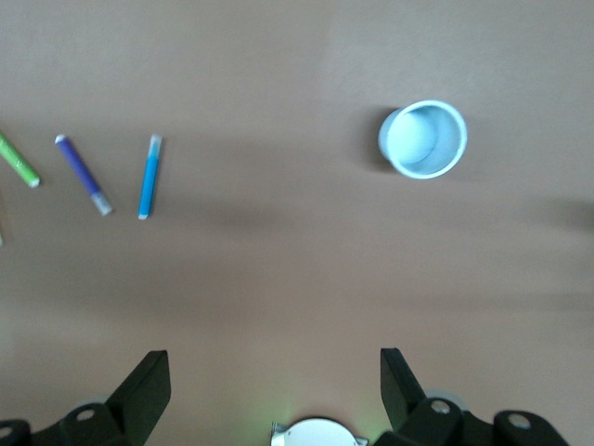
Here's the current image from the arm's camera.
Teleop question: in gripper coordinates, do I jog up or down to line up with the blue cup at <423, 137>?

Up

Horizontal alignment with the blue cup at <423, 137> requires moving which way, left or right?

Right

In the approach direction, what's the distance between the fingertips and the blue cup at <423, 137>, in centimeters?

35.7 cm

